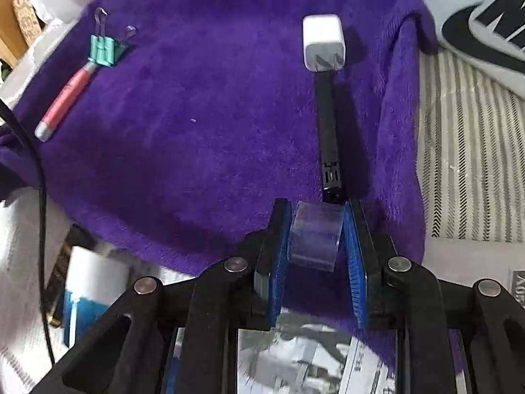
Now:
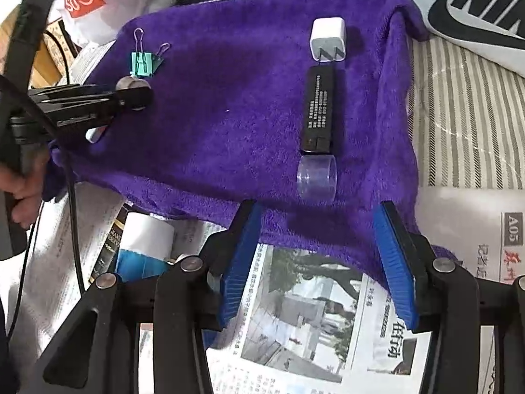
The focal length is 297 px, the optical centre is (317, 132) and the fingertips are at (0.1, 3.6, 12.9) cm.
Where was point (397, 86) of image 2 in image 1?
[408, 112]
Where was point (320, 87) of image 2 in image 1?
[313, 101]
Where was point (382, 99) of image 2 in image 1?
[388, 125]
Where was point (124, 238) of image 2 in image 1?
[69, 276]
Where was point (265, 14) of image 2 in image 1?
[249, 3]
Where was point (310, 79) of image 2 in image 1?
[299, 88]
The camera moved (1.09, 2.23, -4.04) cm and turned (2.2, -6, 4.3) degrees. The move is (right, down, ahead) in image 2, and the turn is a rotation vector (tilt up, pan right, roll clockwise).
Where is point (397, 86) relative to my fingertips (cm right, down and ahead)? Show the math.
Match in image 1: (408, 112)
Lens distortion: small
Without the rotation = (408, 112) rotated by (-2.2, 6, -4.3) degrees = (442, 115)
Shift in x = 442 - 397 = 45 px
Pixels from centre = 442 - 317 = 125 px
Depth = (focal length * move right - pixels from centre * move ahead) / shift = (297 * 1.09 - 125 * (-4.04)) / 45 = (323.73 - (-505)) / 45 = 828.73 / 45 = 18.4 cm
Right of the camera: about 5.1 cm
Down from the camera: about -3.0 cm
Offset = (right, down, depth) - fingertips = (5.1, -3.0, 18.4) - (0.1, 3.6, 12.9) = (5.0, -6.6, 5.5) cm
Would closing now pinch that exact spot? no
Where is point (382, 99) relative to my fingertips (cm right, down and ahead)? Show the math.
Match in image 1: (388, 125)
Lens distortion: small
Without the rotation = (388, 125) rotated by (-2.2, 6, -4.3) degrees = (421, 130)
Shift in x = 421 - 382 = 39 px
Pixels from centre = 421 - 317 = 104 px
Depth = (focal length * move right - pixels from centre * move ahead) / shift = (297 * 1.09 - 104 * (-4.04)) / 39 = (323.73 - (-420.16)) / 39 = 743.89 / 39 = 19.1 cm
Right of the camera = (x - centre x) * depth / focal length = (382 - 317) * 19.1 / 297 = 4.2 cm
Down from the camera = (y - centre y) * depth / focal length = (99 - 132) * 19.1 / 297 = -2.1 cm
Offset = (right, down, depth) - fingertips = (4.2, -2.1, 19.1) - (0.1, 3.6, 12.9) = (4.1, -5.7, 6.2) cm
Would closing now pinch that exact spot? no
